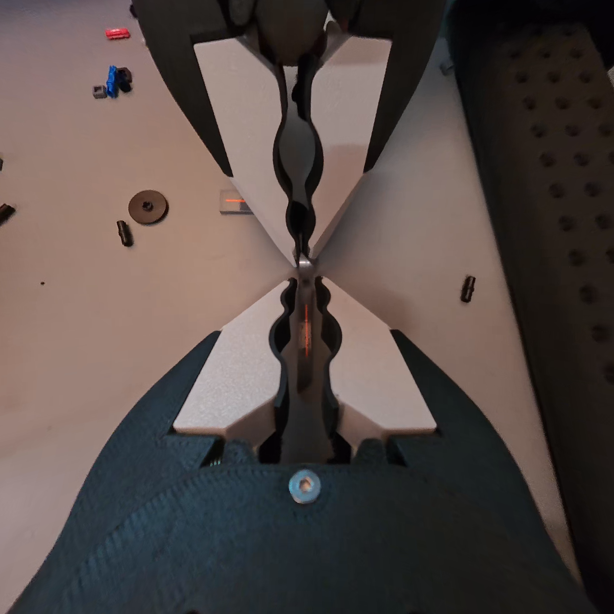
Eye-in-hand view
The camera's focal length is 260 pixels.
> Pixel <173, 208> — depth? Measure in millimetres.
That's 169 mm.
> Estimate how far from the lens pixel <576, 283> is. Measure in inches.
About 5.7 in from the camera.
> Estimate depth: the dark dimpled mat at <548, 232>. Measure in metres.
It's 0.152 m away.
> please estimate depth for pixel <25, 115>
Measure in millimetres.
Pixel <25, 115> sits about 178 mm away.
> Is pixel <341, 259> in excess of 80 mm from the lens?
yes
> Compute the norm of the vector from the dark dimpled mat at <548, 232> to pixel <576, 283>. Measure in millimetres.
Estimated: 33 mm.
